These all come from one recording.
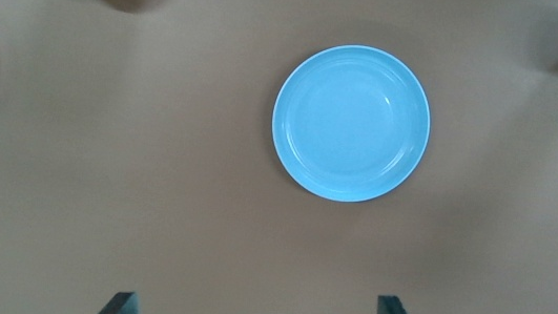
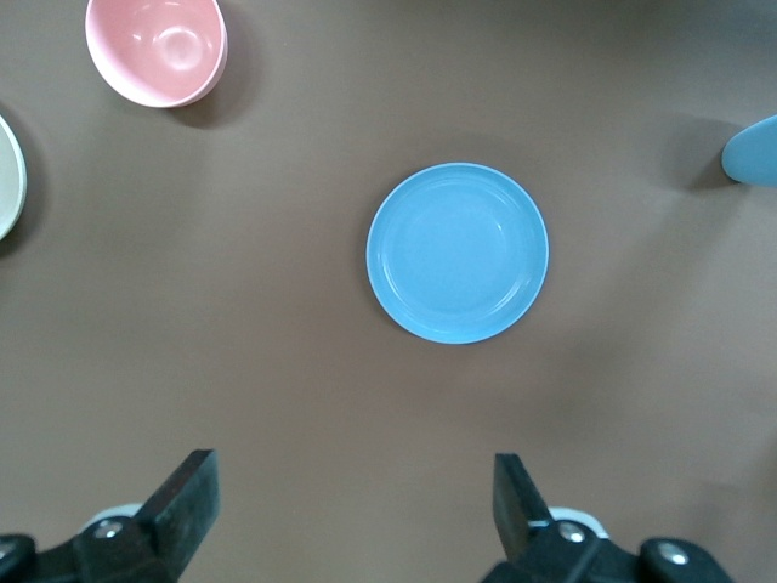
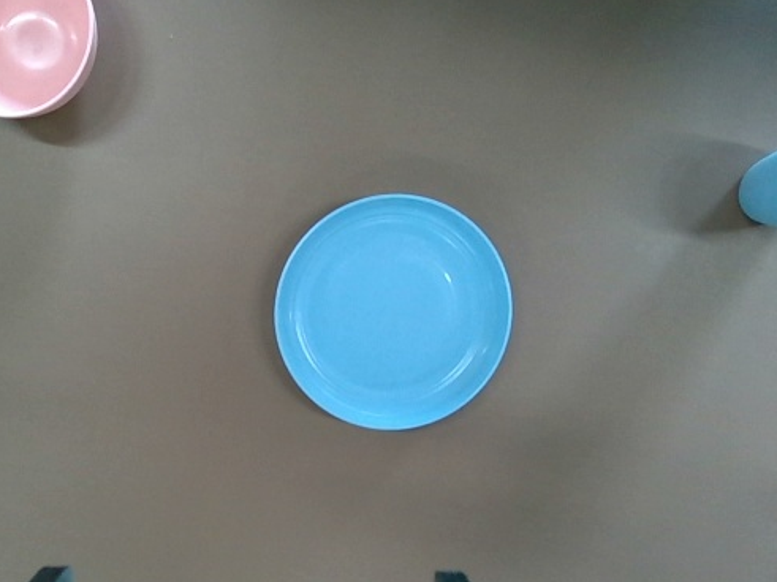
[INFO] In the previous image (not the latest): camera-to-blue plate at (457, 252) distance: 21.0 inches.
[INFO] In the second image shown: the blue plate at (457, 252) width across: 8.0 inches.
